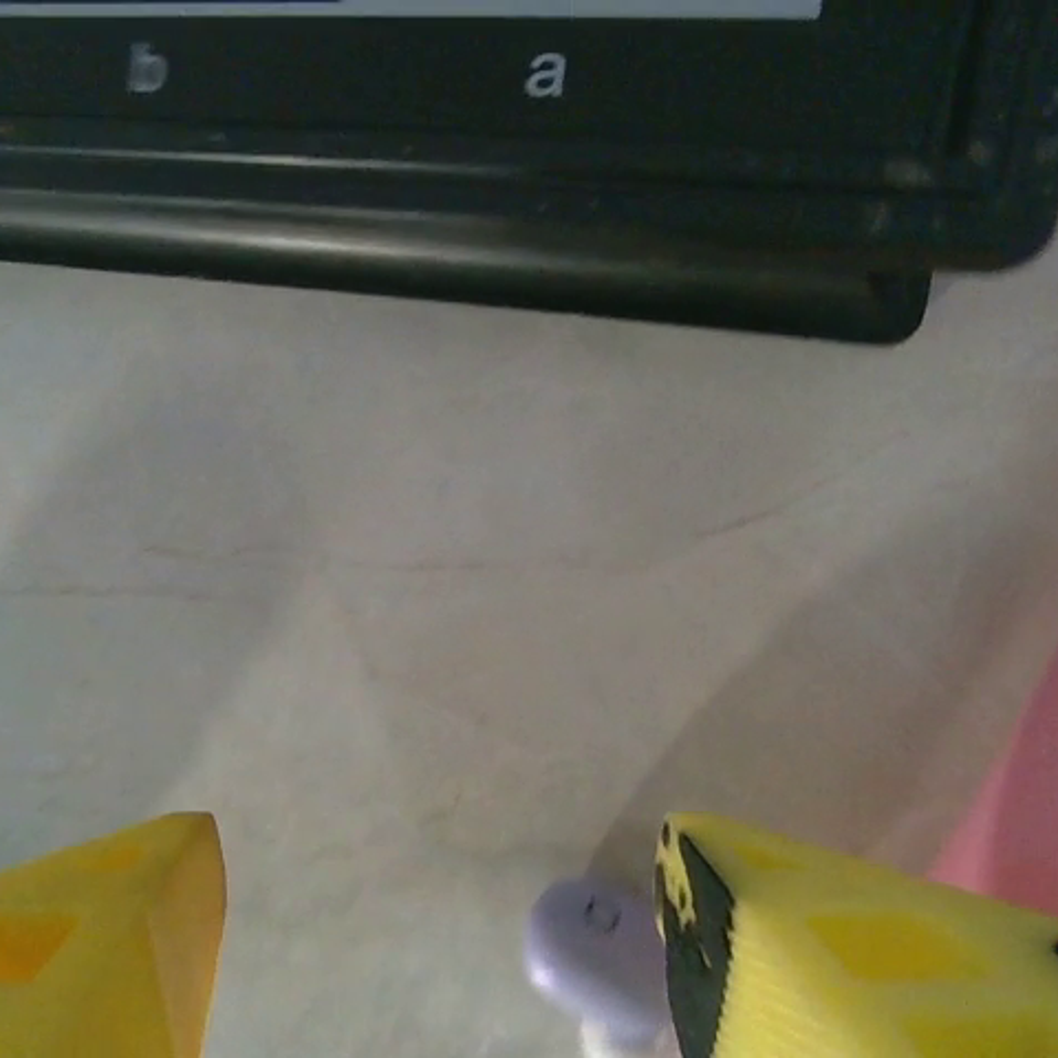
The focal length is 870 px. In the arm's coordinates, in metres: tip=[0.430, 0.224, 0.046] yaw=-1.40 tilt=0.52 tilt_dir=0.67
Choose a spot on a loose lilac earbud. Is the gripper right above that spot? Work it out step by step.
Loose lilac earbud: pixel (585, 937)
Spot straight below the gripper: (491, 782)
Offset right in the image ≈ 0.015 m
Offset up in the image ≈ -0.015 m
Image right, in the arm's axes = (cos(yaw), sin(yaw)) = (cos(-1.40), sin(-1.40)) = (0.170, -0.985)
Image up, in the arm's axes = (-sin(yaw), cos(yaw)) = (0.985, 0.170)
Move = offset right × image right + offset up × image up = 0.015 × (0.170, -0.985) + (-0.015) × (0.985, 0.170) = (-0.012, -0.017) m
Target = tip + move = (0.430, 0.224) + (-0.012, -0.017) = (0.418, 0.207) m
Length of the move = √((-0.012)² + (-0.017)²) = 0.021 m
Lined up (within 0.02 m)? 0.021 ≥ 0.02, so no
